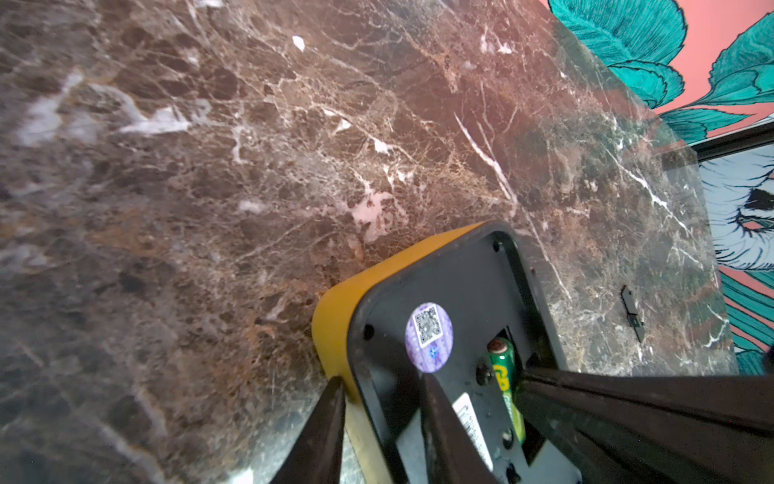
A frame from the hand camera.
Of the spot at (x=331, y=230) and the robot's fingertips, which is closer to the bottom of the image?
the robot's fingertips
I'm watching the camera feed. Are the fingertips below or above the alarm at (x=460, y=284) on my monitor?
below
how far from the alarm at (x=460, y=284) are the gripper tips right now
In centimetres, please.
roughly 5 centimetres
